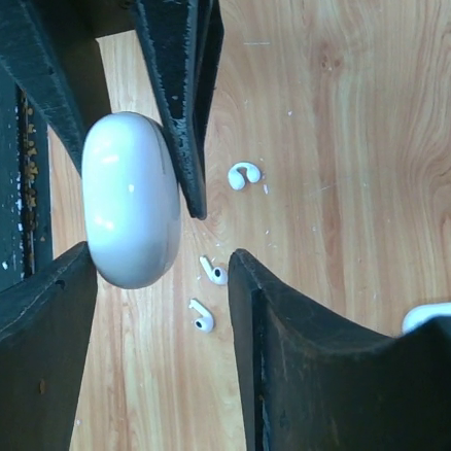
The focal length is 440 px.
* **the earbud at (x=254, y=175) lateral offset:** right 2.8 in
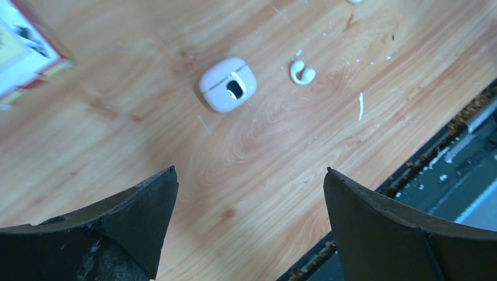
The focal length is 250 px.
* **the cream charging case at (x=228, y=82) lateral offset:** left 0.9 in
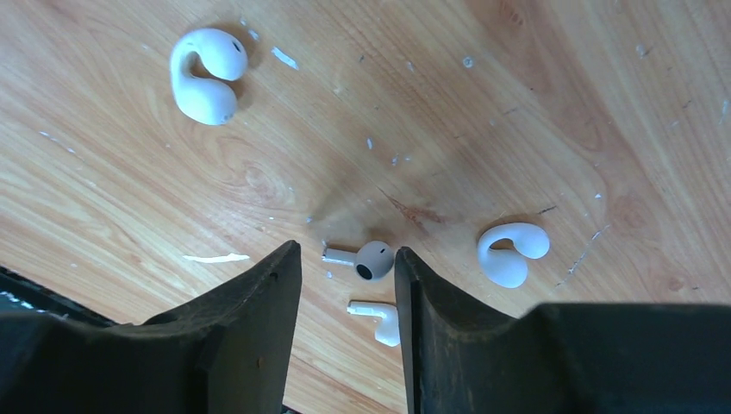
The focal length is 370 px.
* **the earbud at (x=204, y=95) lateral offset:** left 1.6 in
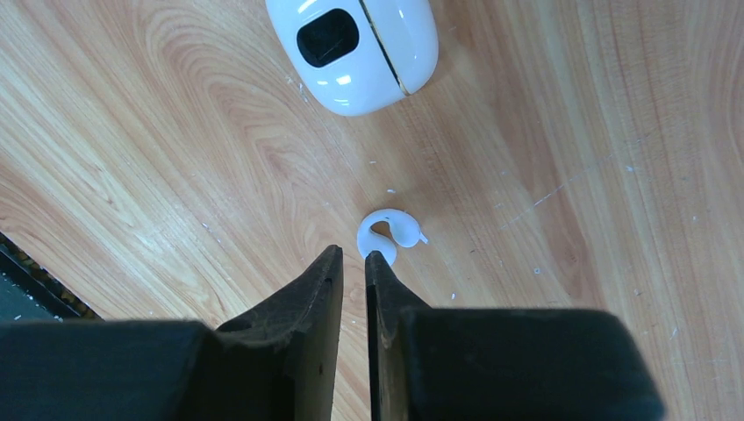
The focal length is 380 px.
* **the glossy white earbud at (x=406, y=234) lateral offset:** right 0.9 in
